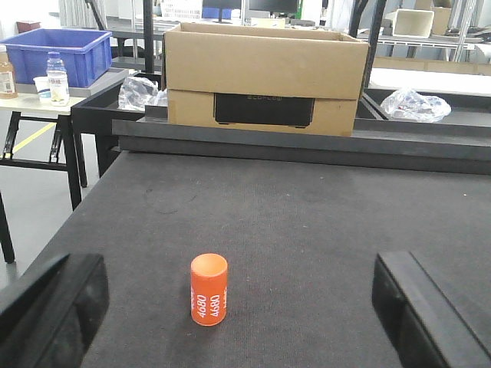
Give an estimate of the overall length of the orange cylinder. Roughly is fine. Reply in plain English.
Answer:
90 mm.
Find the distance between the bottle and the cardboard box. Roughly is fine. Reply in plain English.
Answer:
roughly 806 mm
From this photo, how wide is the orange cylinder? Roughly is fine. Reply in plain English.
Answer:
I'd say 44 mm.
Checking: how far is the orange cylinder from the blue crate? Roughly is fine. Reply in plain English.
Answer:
Best guess: 1272 mm.
